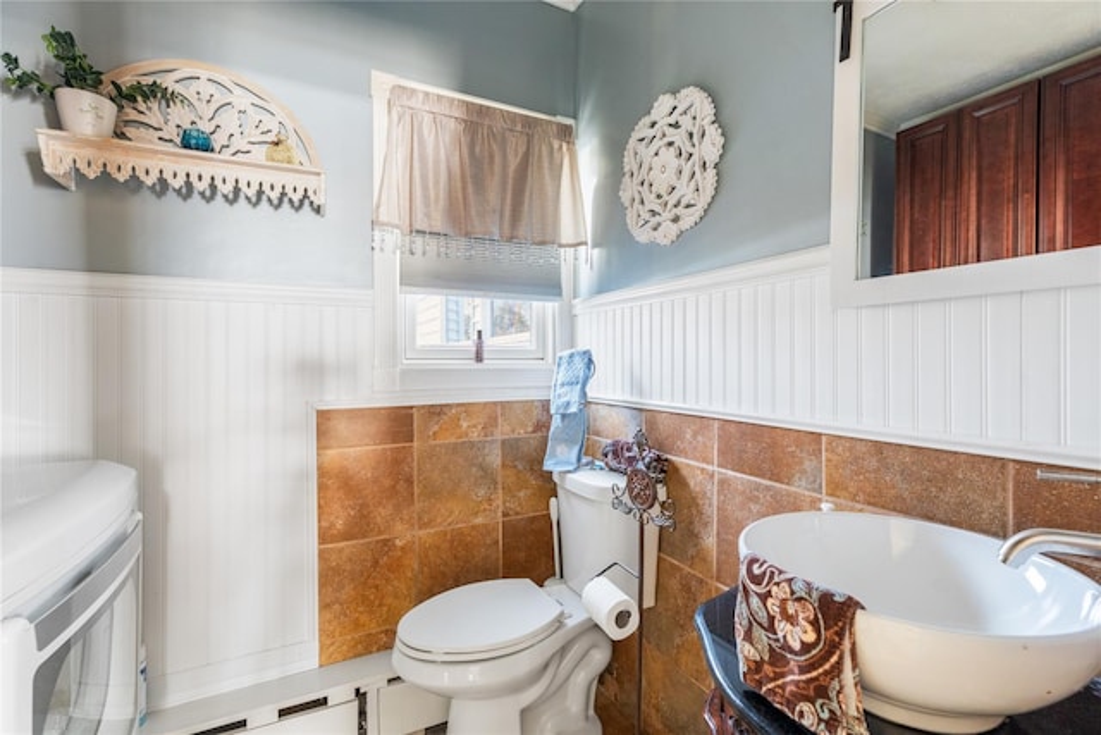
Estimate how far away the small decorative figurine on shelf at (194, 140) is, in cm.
135.4
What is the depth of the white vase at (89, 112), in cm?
120.5
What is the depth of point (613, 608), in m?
1.251
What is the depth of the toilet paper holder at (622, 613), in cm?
143.1
